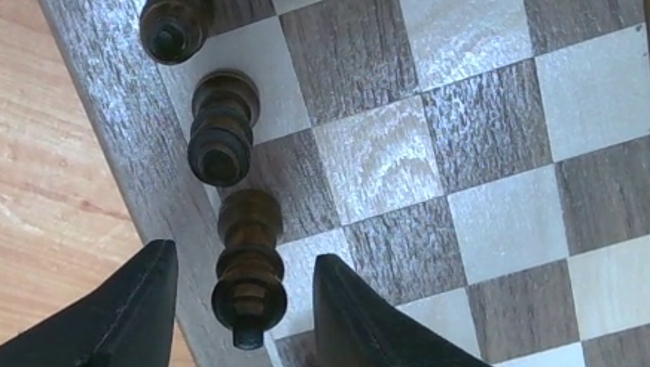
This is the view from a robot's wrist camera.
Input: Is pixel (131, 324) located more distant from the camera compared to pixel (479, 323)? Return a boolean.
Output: false
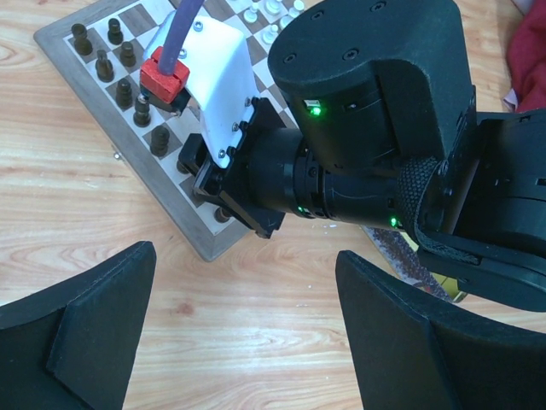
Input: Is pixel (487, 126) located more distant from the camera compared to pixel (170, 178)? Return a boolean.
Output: false
